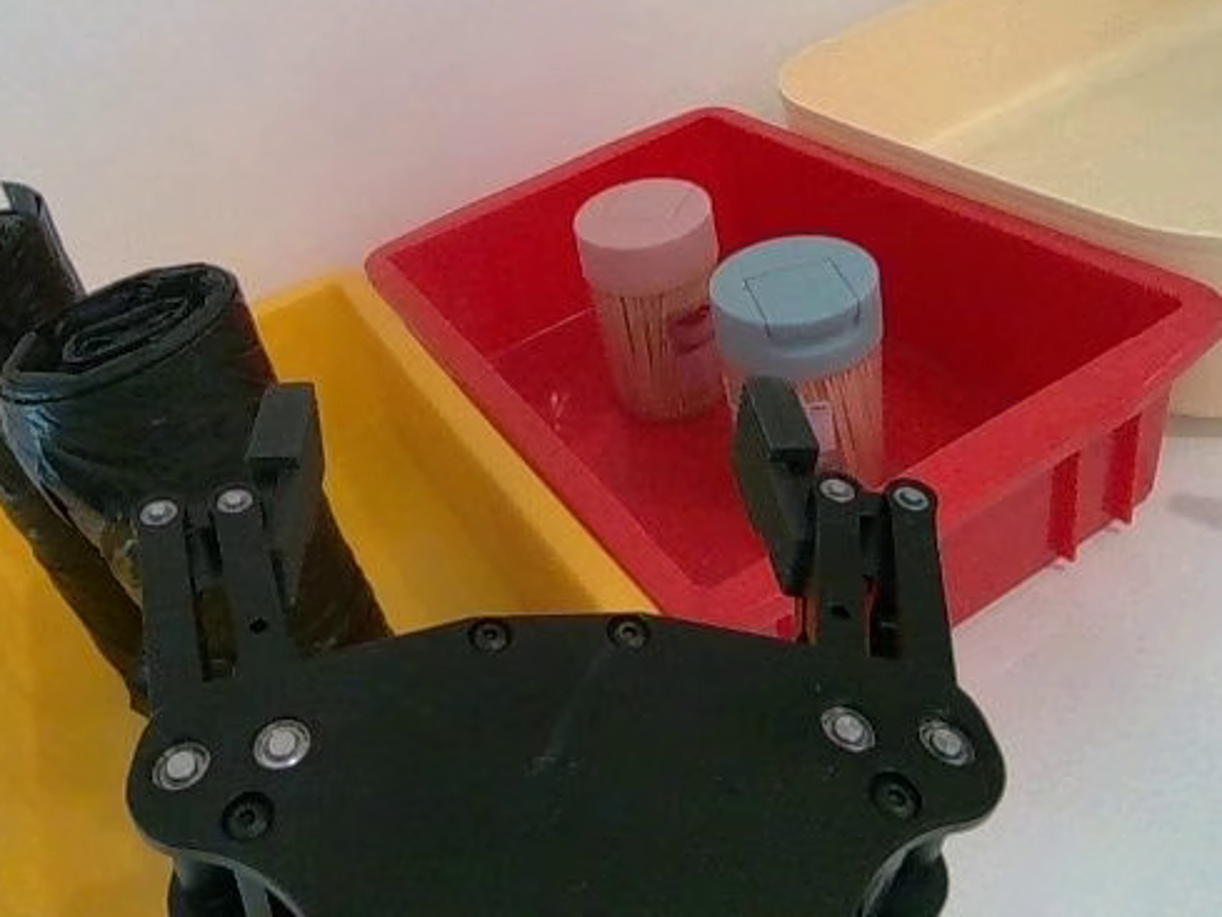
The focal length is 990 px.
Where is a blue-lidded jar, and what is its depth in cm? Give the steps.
Position in the image: (798, 303)
Edges: (724, 363), (881, 360)
Size in the image = √((881 − 724)² + (363 − 360)²) = 157 px
Physical size ≈ 5.0 cm
Depth = focal length × physical size / size in the image = 990 × 5.0 / 157 = 31.5 cm
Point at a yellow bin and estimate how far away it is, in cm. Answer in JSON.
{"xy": [3, 723], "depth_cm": 31.2}
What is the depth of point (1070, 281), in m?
0.315
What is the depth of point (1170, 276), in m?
0.295
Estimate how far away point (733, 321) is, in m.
0.308
